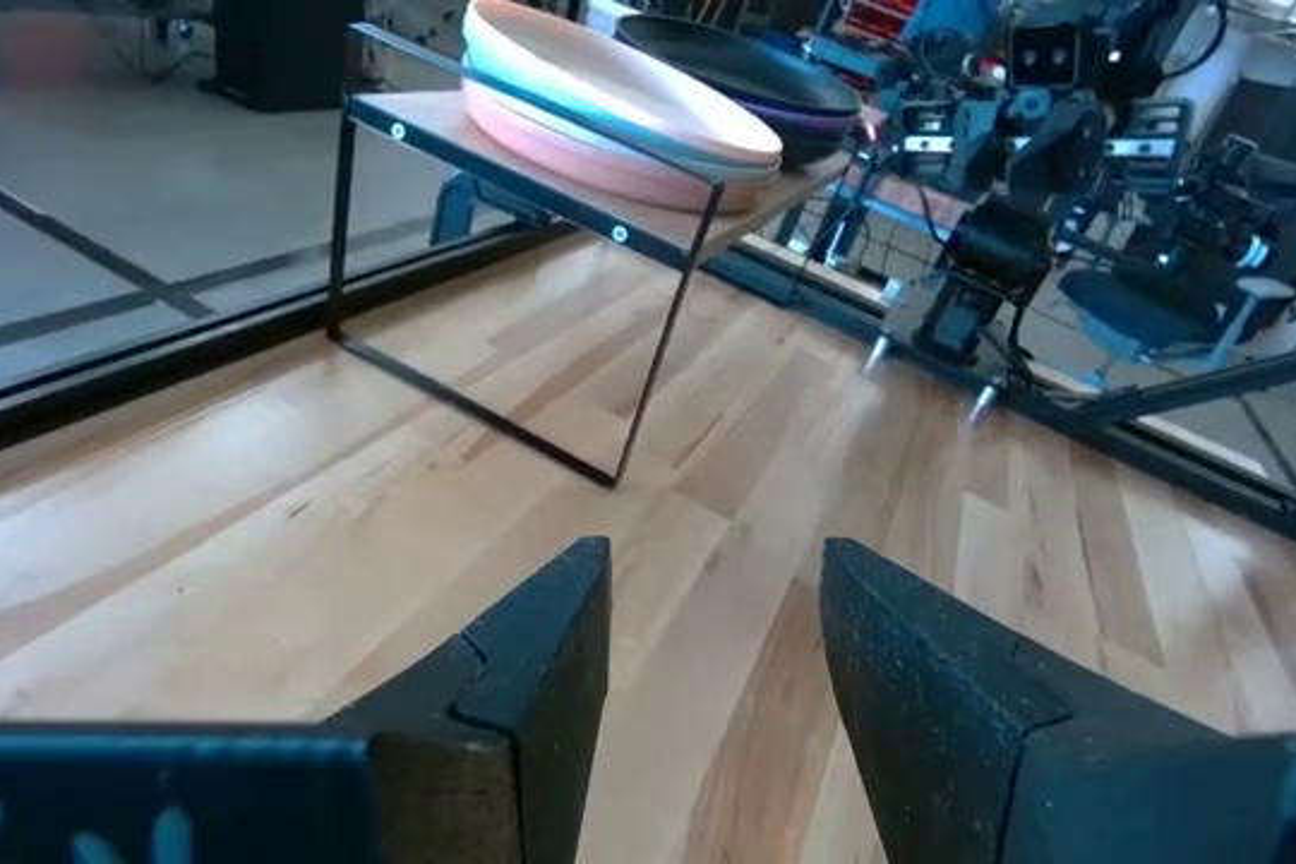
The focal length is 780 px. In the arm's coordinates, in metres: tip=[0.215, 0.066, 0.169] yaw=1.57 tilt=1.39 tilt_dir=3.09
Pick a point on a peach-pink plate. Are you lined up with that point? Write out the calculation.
Peach-pink plate: at (579, 70)
Spot straight below the gripper: below the picture
Offset right in the picture ~ -0.055 m
Offset up in the picture ~ 0.305 m
Picture right, in the arm's axes = (cos(yaw), sin(yaw)) = (cos(1.57), sin(1.57)) = (0.001, 1.000)
Picture up, in the arm's axes = (-sin(yaw), cos(yaw)) = (-1.000, 0.001)
Move = offset right * picture right + offset up * picture up = -0.055 * (0.001, 1.000) + 0.305 * (-1.000, 0.001) = (-0.305, -0.055) m
New position = tip + move = (0.215, 0.066) + (-0.305, -0.055) = (-0.090, 0.011) m
Length of the move = sqrt((-0.305)**2 + (-0.055)**2) = 0.310 m
Lined up (within 0.02 m)? 0.310 >= 0.02, so no
